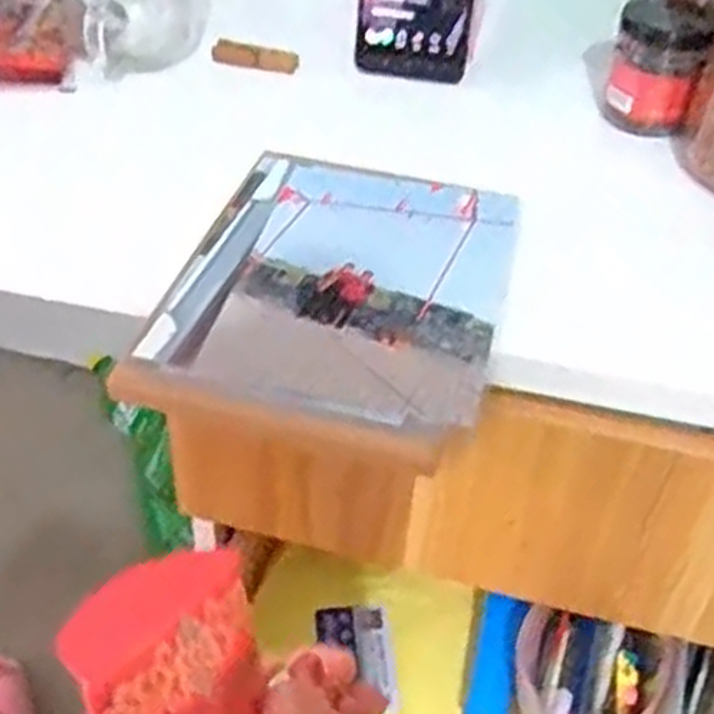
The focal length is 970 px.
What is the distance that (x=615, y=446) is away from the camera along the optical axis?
487 millimetres

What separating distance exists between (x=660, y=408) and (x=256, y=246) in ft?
0.72

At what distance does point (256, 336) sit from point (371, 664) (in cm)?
34.3

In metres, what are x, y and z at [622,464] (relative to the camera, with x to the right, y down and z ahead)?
(0.134, 0.054, 0.491)

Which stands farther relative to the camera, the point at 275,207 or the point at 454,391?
the point at 275,207

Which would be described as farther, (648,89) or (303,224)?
(648,89)

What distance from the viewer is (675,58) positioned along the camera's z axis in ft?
1.99

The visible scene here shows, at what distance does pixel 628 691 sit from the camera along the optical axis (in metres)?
0.64

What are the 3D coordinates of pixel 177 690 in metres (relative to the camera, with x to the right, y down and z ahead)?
(-0.053, 0.098, 0.283)

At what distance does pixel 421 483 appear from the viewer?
53.9cm

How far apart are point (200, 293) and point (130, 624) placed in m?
0.22

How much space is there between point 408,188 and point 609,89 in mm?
180

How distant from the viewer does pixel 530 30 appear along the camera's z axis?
91.6 centimetres

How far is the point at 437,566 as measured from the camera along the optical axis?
22.73 inches

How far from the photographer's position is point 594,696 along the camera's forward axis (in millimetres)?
636

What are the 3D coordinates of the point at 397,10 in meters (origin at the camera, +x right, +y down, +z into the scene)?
(0.027, -0.236, 0.659)

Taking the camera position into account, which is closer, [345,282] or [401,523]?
[345,282]

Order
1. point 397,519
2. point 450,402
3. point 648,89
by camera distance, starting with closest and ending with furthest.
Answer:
point 450,402 → point 397,519 → point 648,89

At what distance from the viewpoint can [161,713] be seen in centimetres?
27.5

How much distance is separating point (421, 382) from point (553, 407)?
0.309 feet

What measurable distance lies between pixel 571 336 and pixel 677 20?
0.21 m

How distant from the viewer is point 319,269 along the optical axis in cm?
48.8

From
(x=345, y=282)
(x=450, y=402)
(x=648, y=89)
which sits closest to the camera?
(x=450, y=402)
